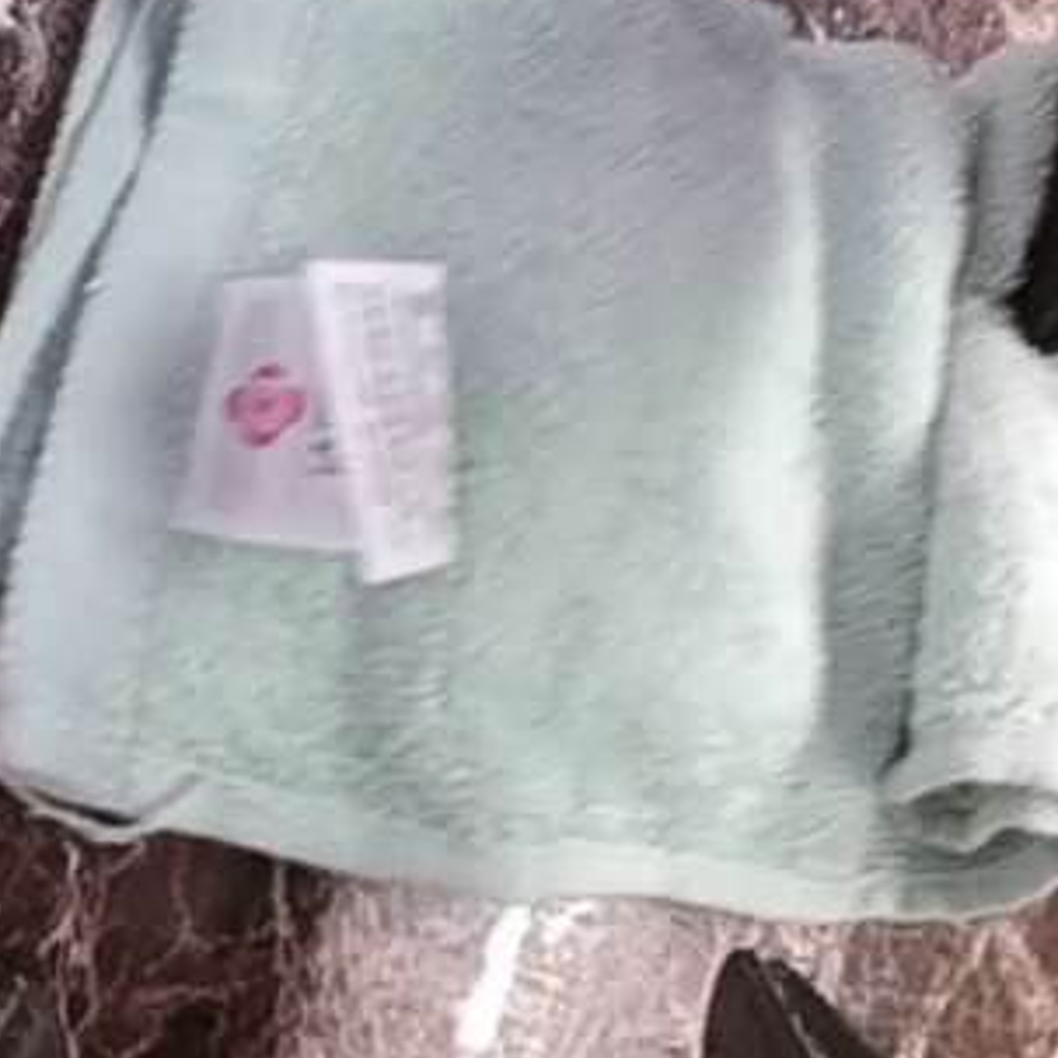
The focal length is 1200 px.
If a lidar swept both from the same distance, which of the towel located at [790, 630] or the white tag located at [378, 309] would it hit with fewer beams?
the white tag
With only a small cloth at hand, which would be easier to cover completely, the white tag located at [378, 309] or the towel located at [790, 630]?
the white tag
